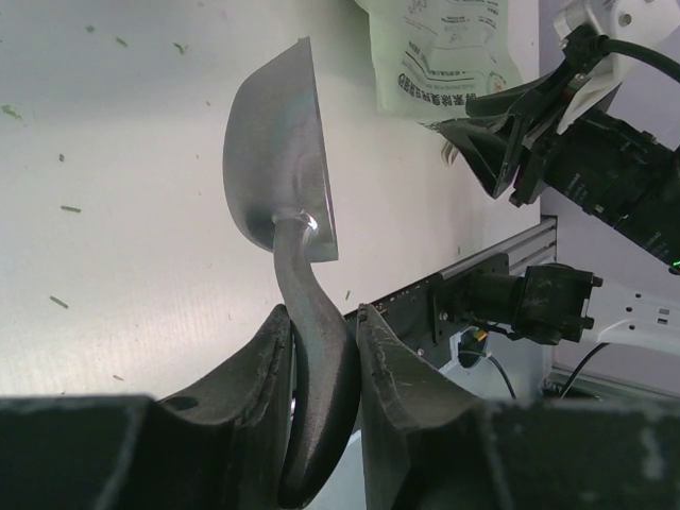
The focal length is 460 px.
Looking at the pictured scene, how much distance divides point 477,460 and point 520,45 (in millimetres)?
742

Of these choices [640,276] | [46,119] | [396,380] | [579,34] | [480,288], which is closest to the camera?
[396,380]

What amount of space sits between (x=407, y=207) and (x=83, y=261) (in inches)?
12.94

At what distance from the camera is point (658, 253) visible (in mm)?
278

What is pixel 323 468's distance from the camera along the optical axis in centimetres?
9.6

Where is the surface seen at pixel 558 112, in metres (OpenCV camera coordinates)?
(0.130, -0.085, 0.274)

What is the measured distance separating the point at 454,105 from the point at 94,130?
311 mm

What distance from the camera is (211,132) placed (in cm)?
32.5

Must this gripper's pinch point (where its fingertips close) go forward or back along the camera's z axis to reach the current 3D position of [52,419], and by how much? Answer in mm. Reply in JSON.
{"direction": "back", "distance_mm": 117}

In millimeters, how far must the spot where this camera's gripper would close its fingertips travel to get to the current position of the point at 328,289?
276

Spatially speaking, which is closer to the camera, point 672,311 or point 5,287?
point 5,287

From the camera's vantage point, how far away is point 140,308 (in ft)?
0.980

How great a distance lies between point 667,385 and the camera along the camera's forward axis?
29.26 inches

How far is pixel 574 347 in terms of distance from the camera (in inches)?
33.13

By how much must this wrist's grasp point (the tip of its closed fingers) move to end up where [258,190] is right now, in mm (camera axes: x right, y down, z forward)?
(-25, -41, 13)

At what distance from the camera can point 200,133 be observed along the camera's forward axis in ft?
1.045

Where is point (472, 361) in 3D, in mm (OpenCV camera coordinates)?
(180, 146, 625)

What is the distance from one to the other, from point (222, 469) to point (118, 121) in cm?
28.6

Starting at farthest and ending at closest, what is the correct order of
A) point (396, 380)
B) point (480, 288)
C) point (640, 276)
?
point (640, 276)
point (480, 288)
point (396, 380)

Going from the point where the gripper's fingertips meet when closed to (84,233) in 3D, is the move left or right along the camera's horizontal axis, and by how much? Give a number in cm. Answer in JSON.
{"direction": "left", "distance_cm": 14.9}

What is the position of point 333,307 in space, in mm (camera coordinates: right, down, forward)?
(-2, 15, 129)

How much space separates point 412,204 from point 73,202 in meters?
0.340

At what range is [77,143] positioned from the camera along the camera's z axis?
0.263 meters

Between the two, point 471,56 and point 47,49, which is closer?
point 47,49

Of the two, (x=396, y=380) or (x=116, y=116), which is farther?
(x=116, y=116)

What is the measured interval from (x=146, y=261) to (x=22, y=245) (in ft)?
0.231

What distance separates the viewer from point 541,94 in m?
0.276
